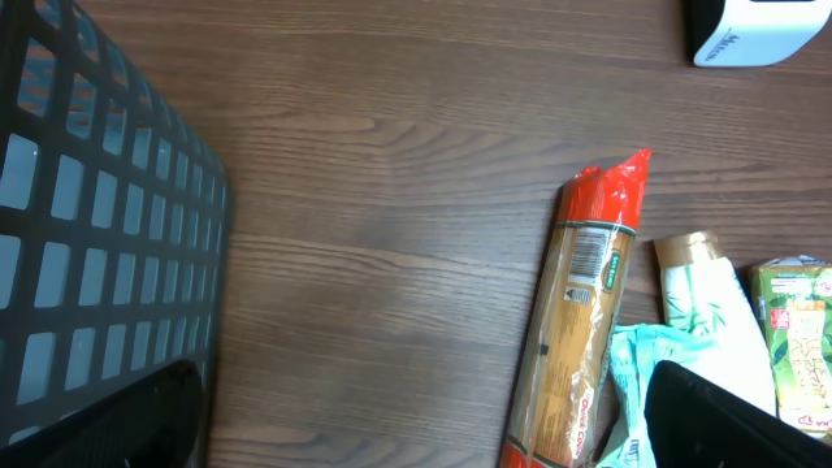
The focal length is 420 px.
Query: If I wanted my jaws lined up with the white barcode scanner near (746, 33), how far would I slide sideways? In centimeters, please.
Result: 28.0 centimeters to the right, approximately.
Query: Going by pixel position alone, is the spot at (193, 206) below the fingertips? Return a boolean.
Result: False.
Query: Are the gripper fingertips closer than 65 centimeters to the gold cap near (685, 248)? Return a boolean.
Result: True
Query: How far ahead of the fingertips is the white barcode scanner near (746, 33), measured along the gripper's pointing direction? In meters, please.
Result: About 0.326 meters, forward only.
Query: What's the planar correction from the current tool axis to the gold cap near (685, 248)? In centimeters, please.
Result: The gripper should go 22.1 centimeters to the right and 9.0 centimeters down.
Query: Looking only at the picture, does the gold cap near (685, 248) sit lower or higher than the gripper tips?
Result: In the picture, the gold cap near (685, 248) appears higher than the gripper tips.
